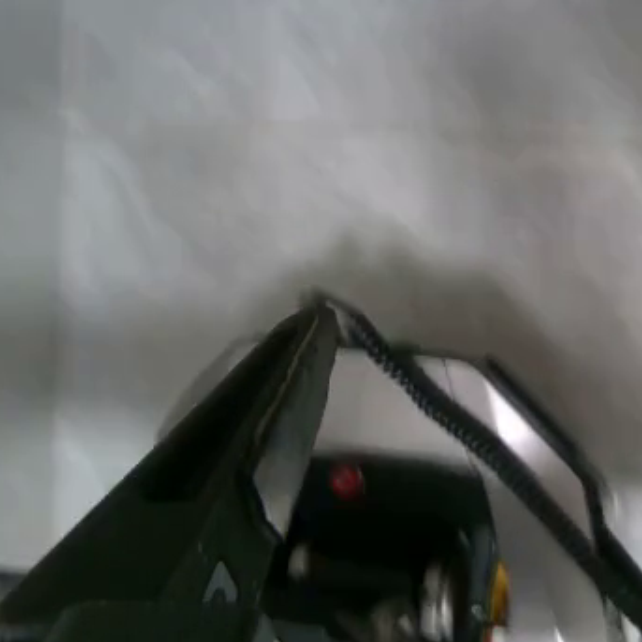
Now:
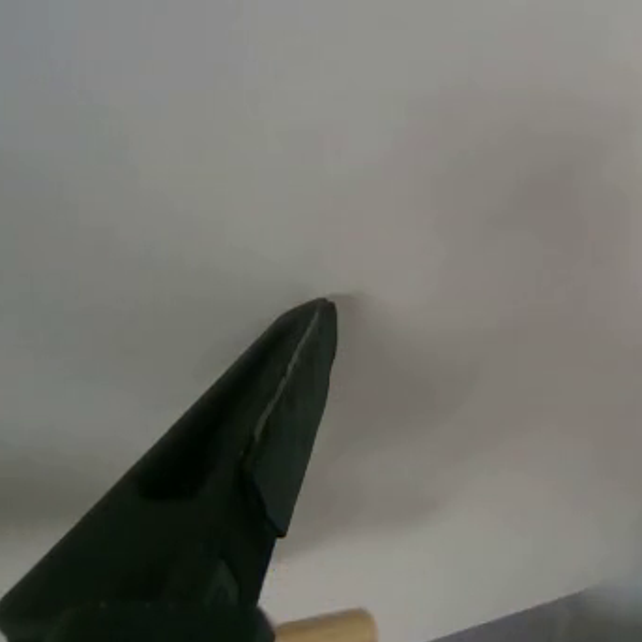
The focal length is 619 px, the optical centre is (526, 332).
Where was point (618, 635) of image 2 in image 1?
[468, 288]
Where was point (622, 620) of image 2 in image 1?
[472, 276]
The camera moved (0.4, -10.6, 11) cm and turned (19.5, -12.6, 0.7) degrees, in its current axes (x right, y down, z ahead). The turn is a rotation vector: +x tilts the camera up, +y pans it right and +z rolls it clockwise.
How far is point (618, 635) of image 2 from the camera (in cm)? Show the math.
In image 1: (468, 288)
Lens distortion: small
With the camera's turn undone = (468, 288) rotated by (-19.5, 12.6, -0.7) degrees = (607, 504)
Parallax in y = 504 - 635 = -131 px
Pixels from centre = 504 - 332 = 172 px
Depth = (focal length * move down - pixels from centre * move ahead) / parallax = (619 * (-10.6) - 172 * 11) / (-131) = (-6561.4 - 1892) / (-131) = -8453.4 / (-131) = 64.5 cm
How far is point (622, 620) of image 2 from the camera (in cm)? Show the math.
In image 1: (472, 276)
Lens distortion: small
With the camera's turn undone = (472, 276) rotated by (-19.5, 12.6, -0.7) degrees = (611, 491)
Parallax in y = 491 - 620 = -129 px
Pixels from centre = 491 - 332 = 159 px
Depth = (focal length * move down - pixels from centre * move ahead) / parallax = (619 * (-10.6) - 159 * 11) / (-129) = (-6561.4 - 1749) / (-129) = -8310.4 / (-129) = 64.4 cm
